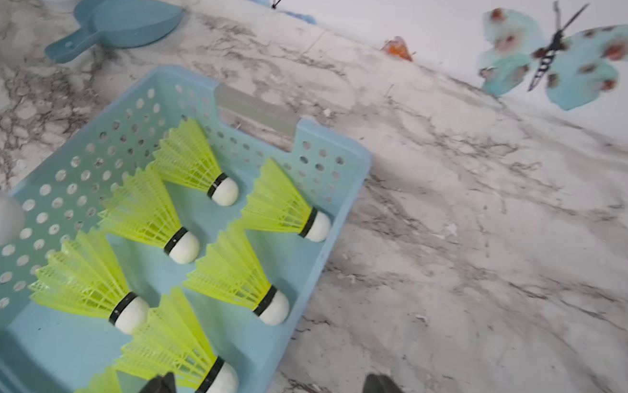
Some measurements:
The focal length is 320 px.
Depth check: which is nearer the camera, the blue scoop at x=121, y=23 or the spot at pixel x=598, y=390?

The closer one is the spot at pixel x=598, y=390.

